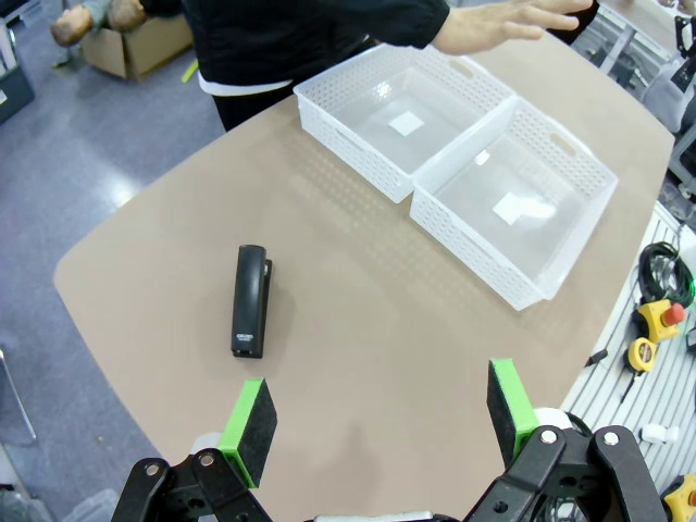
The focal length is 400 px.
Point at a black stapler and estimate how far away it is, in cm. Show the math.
Location: (252, 285)
Edges: (244, 357), (256, 246)
Apparent span = sqrt((256 - 244)^2 + (357 - 246)^2) = 112 px
True span: about 11.8 cm
Depth = focal length * true span / apparent span = 400 * 11.8 / 112 = 42.1 cm
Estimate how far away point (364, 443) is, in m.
0.392
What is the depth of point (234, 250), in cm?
47.3
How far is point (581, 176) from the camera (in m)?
0.554
